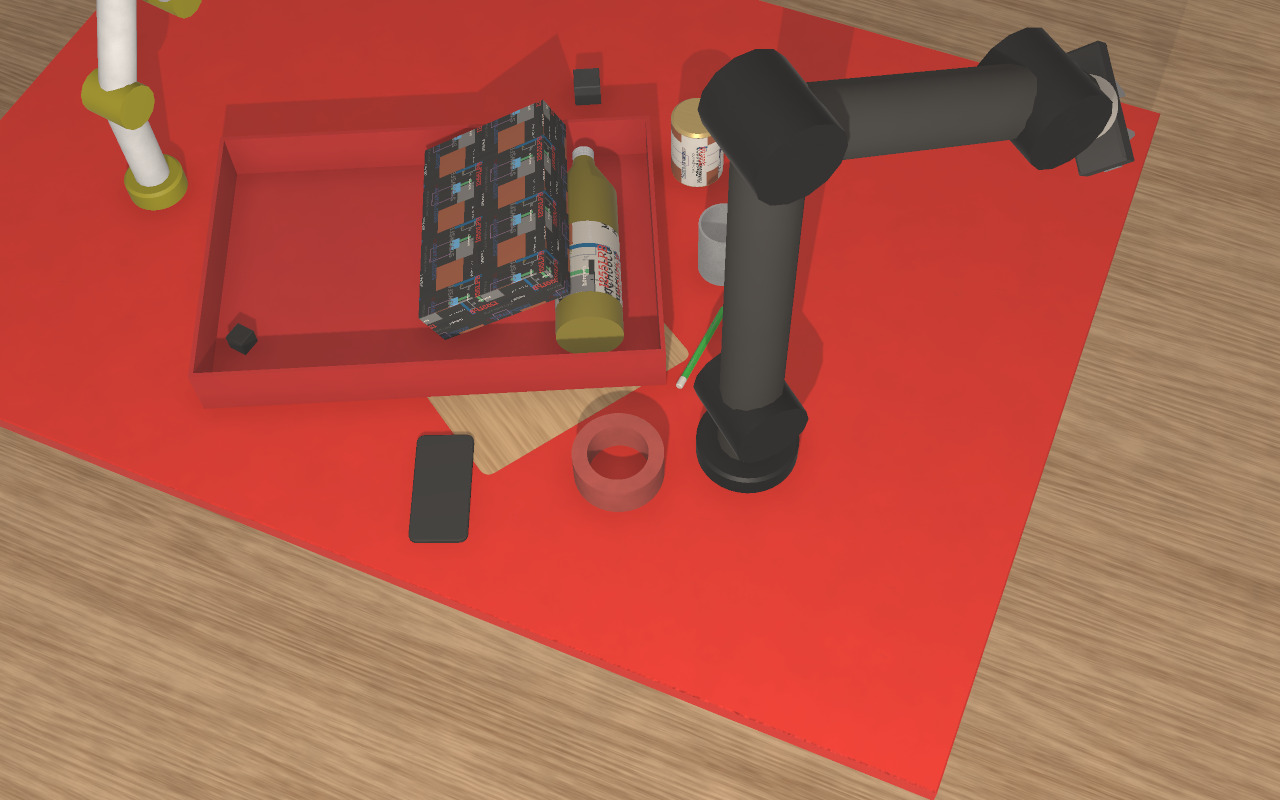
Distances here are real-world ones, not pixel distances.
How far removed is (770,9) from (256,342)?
3.080ft

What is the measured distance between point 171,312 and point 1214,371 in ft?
5.843

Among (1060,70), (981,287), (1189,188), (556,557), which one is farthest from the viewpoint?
(1189,188)

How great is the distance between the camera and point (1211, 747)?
228.3 centimetres

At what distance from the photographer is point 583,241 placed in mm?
1937

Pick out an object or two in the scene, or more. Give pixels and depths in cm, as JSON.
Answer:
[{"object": "can", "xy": [693, 147], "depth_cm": 202.4}, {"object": "block", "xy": [587, 86], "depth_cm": 215.4}]

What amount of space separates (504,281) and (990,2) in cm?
171.8

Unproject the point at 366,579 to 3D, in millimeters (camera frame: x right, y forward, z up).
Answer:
(-455, 2464, -299)

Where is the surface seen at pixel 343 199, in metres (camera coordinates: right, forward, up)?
(-0.420, 2.097, 0.284)

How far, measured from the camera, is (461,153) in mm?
2030

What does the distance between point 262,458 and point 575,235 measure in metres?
0.494

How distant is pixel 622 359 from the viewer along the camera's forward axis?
73.58 inches

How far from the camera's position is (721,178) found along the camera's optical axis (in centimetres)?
210.6

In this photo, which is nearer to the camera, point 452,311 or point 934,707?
point 934,707

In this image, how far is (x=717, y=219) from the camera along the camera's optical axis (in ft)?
6.522

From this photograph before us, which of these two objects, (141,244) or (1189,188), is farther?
(1189,188)

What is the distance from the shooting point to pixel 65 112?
2.201m

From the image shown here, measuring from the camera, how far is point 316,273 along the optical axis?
202.8 cm
